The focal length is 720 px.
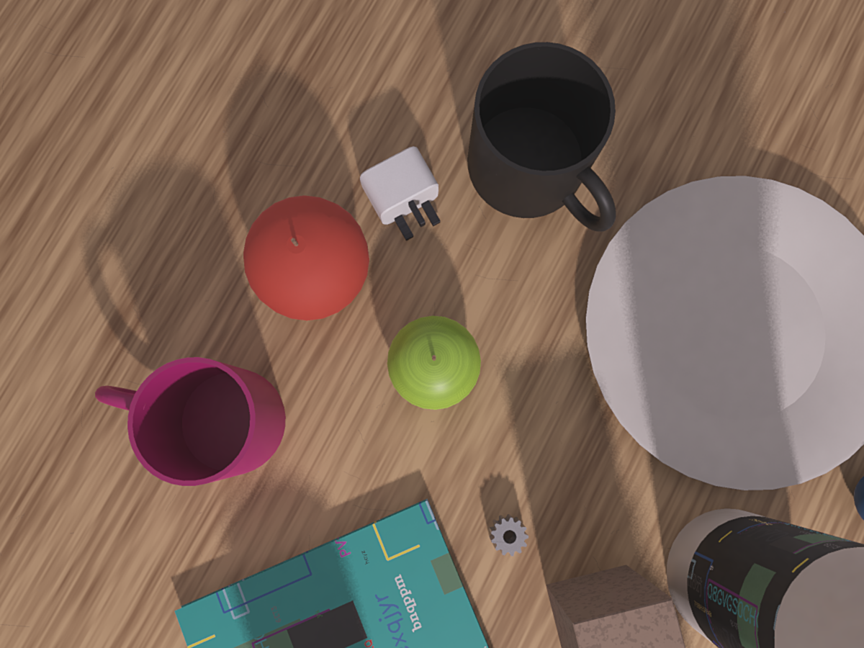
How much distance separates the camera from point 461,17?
542mm

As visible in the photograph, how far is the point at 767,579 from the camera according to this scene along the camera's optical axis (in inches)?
13.99

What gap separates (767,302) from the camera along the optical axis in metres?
0.507

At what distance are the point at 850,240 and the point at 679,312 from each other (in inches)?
5.07

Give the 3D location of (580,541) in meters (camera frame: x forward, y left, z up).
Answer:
(0.488, -0.101, -0.149)

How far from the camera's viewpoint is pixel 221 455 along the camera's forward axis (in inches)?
19.40

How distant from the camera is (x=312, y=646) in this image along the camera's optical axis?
0.466m

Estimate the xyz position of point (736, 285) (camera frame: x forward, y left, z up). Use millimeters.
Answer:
(509, -216, 27)

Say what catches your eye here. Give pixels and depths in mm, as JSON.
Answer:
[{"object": "gear", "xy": [514, 540], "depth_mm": 474}, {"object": "plate", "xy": [734, 332], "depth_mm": 504}]

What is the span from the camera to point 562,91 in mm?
489

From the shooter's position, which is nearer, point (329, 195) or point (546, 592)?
point (546, 592)

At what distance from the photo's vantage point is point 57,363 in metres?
0.506

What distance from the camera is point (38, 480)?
49.4 cm

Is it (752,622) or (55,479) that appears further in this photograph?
(55,479)

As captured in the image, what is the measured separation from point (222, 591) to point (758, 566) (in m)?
0.327

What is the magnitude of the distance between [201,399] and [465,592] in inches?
8.76

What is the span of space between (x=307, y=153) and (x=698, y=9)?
31.5cm

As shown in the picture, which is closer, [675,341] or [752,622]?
[752,622]
